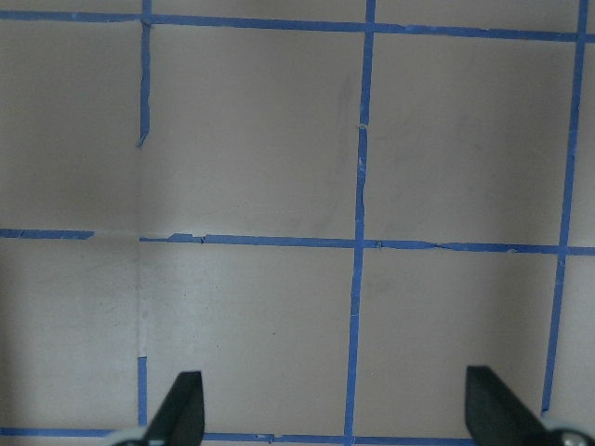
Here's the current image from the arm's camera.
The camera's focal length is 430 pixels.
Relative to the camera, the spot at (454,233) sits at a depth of 49.7 centimeters.
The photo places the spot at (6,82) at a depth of 47.1 centimeters.
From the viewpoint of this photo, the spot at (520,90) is 48.3 centimeters away.
